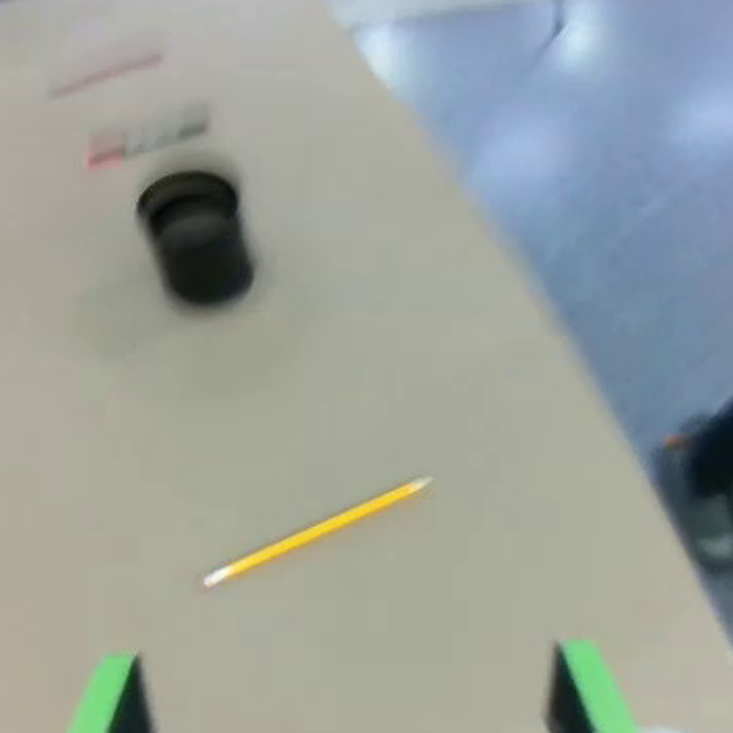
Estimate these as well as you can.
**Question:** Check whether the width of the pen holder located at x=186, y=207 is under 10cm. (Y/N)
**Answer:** Y

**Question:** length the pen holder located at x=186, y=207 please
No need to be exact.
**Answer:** About 11cm, I think.

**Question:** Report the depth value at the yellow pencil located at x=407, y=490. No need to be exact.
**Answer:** 55cm, roughly.

